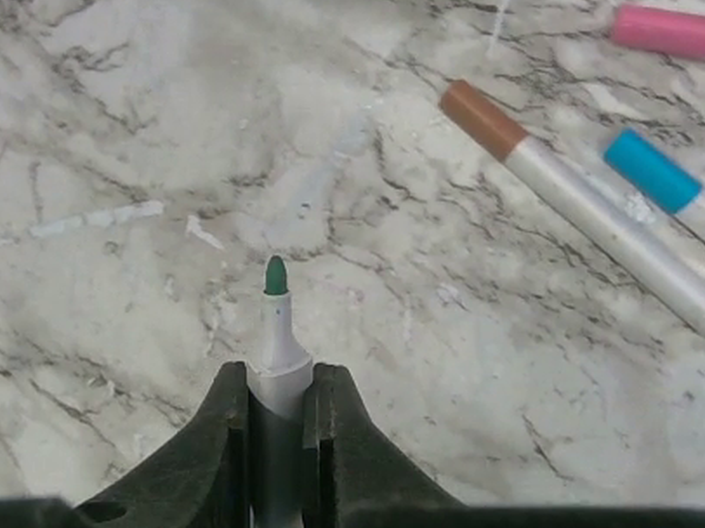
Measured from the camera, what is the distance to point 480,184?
24.2cm

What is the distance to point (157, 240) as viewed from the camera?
27.0 centimetres

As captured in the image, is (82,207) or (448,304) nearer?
(448,304)

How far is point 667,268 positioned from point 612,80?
6.4 cm

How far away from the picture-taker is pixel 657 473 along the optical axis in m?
0.232

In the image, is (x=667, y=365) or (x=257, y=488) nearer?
(x=257, y=488)

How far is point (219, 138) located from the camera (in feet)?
0.861

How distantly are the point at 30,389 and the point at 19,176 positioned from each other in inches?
3.59

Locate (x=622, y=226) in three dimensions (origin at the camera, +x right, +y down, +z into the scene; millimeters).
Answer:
(87, -12, 226)

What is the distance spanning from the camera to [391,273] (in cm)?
25.0

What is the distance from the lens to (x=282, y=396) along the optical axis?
131 millimetres

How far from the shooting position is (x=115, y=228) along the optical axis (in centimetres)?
27.4

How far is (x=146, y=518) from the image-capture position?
68 mm

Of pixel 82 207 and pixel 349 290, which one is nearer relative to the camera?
pixel 349 290

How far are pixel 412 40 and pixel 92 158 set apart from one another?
5.30 inches

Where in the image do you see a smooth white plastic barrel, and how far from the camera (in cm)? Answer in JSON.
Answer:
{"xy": [276, 339], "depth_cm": 14.3}

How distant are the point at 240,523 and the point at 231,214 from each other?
0.179 meters

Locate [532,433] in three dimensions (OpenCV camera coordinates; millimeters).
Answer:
(63, 59, 240)
